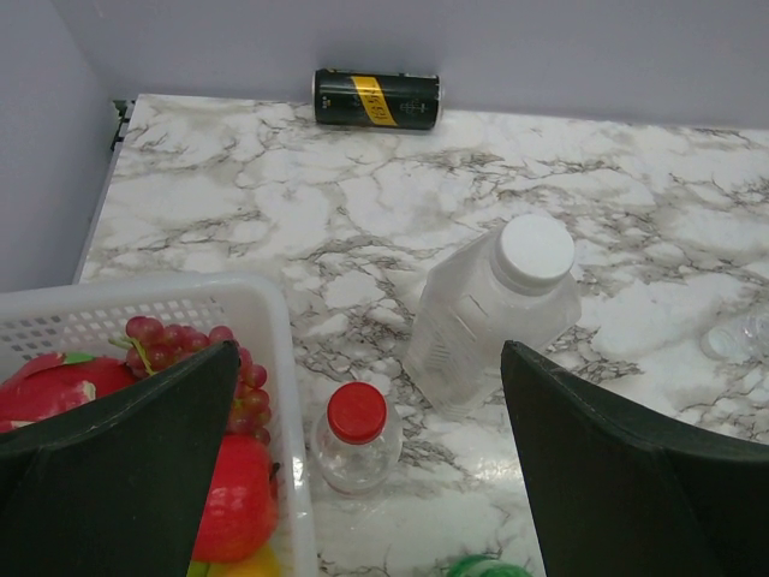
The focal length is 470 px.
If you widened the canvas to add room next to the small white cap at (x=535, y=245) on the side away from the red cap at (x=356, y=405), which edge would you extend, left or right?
Right
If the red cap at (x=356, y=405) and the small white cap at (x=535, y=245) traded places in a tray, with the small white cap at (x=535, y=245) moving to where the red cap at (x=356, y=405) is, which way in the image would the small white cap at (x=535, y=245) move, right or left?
Left
